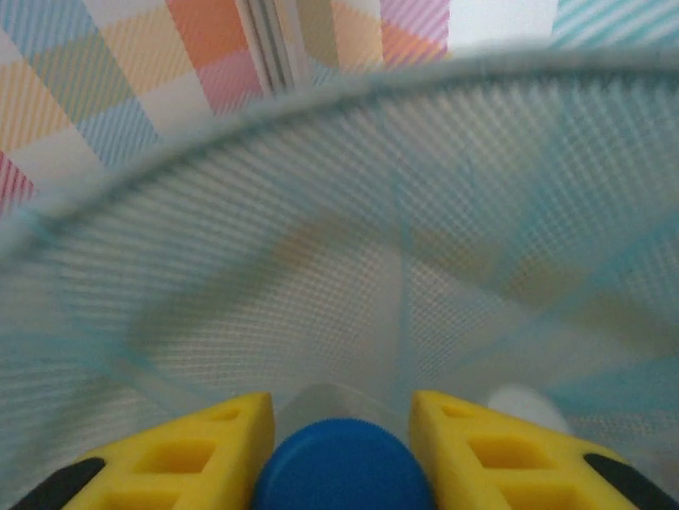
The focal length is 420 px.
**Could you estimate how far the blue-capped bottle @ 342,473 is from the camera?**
approx. 6.8 cm

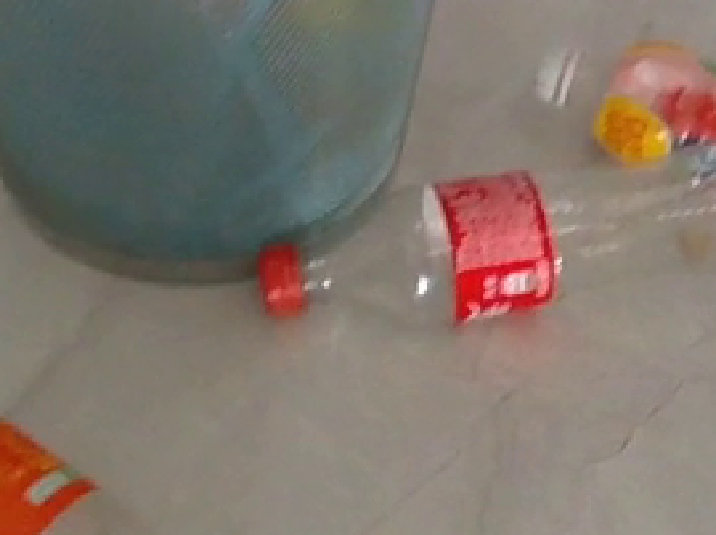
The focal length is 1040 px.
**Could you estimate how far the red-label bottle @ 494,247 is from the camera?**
approx. 45.4 cm

